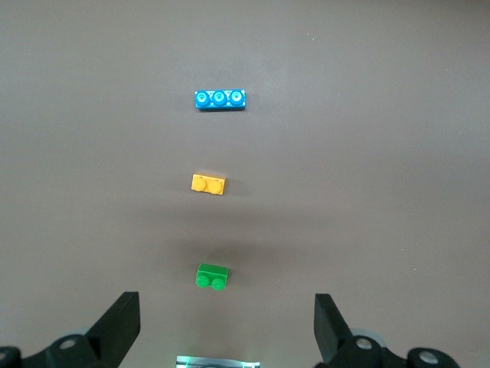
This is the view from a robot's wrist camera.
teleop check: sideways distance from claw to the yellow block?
Left: 64 mm.

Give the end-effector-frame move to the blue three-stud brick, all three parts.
Left: 42 mm, then up: 189 mm, then forward: 402 mm.

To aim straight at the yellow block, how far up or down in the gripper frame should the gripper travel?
Up: 32 mm.

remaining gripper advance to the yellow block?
417 mm.

